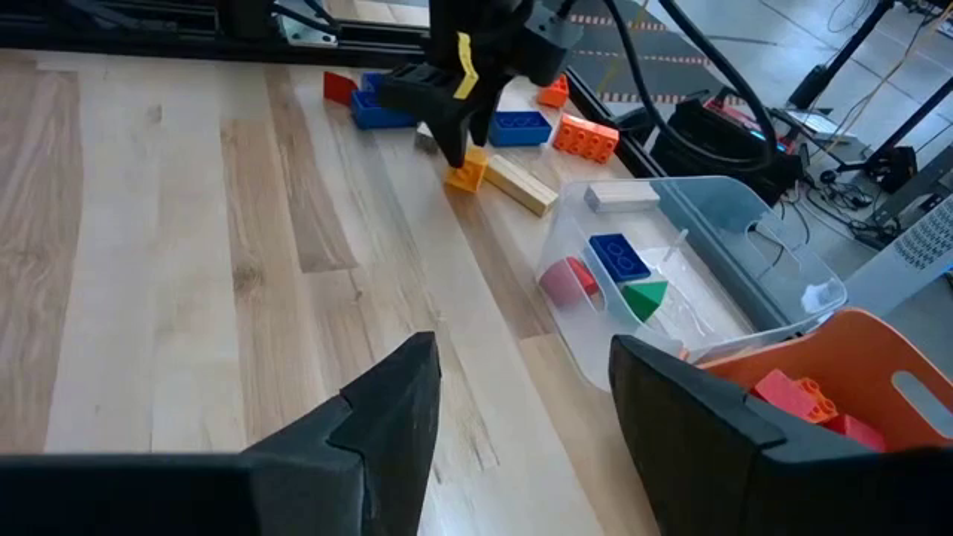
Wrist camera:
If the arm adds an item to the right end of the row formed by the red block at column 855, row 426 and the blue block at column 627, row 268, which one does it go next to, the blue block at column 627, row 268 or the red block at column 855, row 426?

the red block

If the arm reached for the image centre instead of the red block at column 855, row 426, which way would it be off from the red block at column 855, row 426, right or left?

left

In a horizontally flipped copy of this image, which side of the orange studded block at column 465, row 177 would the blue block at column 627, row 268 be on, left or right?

left

